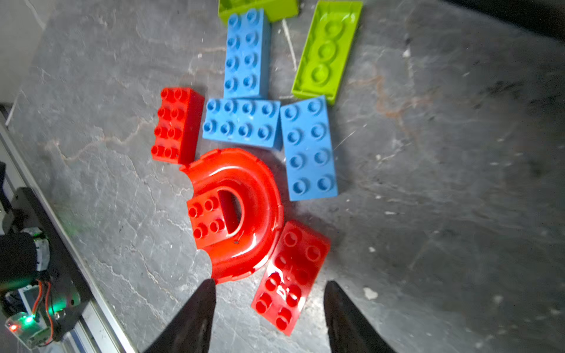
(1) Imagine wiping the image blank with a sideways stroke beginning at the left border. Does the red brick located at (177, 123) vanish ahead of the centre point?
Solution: yes
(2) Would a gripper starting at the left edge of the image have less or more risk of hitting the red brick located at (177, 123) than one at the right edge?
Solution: more
